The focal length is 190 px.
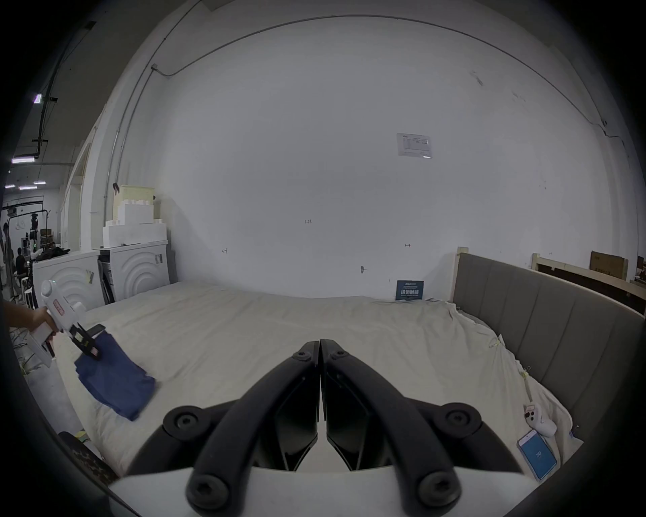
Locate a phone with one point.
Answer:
(537, 455)

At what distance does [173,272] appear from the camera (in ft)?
4.70

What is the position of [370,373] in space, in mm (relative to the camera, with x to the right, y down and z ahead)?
(20, 48, 69)

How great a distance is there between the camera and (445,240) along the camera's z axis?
1026 millimetres

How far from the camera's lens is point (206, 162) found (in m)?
1.23

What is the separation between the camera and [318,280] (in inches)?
47.06

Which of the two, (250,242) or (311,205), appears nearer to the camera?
(311,205)

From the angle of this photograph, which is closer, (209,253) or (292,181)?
(292,181)

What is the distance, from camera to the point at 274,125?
1.10 m

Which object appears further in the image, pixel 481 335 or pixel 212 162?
pixel 212 162

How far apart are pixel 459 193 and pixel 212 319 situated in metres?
1.54

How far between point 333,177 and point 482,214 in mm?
1016

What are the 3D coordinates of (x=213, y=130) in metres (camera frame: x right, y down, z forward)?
(-0.908, -1.069, 1.180)

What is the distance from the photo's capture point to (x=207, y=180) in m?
1.25

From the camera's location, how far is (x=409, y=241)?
107.2 cm

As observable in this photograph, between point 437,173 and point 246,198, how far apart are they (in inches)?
49.74

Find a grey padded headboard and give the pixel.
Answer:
(546, 314)

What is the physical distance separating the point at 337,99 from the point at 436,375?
1.55 meters

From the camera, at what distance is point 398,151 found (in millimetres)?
1000
